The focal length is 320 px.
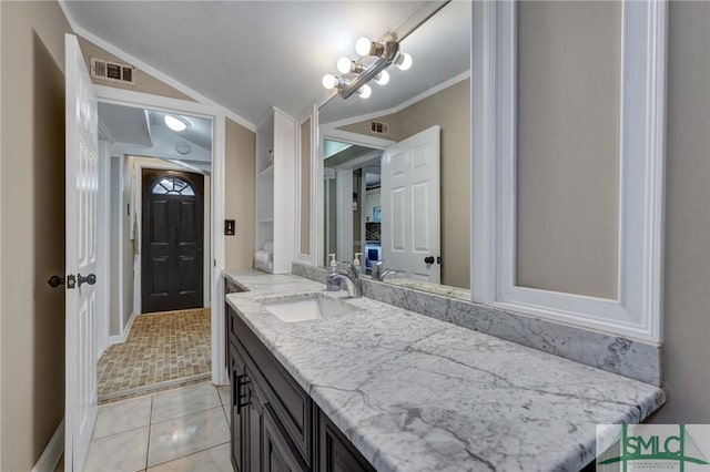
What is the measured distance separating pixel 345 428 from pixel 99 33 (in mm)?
2711

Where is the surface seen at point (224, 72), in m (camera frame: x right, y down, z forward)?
(-0.86, -1.08, 2.12)

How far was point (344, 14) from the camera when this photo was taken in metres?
1.45

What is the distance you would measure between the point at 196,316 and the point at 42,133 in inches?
131

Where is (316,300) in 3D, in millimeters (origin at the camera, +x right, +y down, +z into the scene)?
(-197, 334, 1658)

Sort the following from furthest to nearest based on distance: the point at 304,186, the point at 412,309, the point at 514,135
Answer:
the point at 304,186 → the point at 412,309 → the point at 514,135

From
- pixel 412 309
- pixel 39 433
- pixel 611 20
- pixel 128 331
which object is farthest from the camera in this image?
pixel 128 331

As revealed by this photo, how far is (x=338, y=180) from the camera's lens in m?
1.89

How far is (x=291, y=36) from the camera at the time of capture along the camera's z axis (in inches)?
66.2

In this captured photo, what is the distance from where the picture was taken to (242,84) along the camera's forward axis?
221 cm

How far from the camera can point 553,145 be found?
80cm

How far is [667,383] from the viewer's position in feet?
2.02

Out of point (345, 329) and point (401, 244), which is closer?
point (345, 329)

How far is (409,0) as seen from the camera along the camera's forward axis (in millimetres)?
1282

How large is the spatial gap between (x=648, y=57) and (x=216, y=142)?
2.56 metres

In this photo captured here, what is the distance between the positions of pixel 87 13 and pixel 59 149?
802 millimetres

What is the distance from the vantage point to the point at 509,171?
878mm

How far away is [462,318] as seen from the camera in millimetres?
1000

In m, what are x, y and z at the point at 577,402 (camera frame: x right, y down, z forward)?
(0.39, 0.29, 0.56)

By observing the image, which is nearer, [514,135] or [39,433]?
[514,135]

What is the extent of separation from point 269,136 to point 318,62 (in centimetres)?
93

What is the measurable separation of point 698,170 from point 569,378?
457 millimetres

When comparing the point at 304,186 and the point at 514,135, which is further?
the point at 304,186
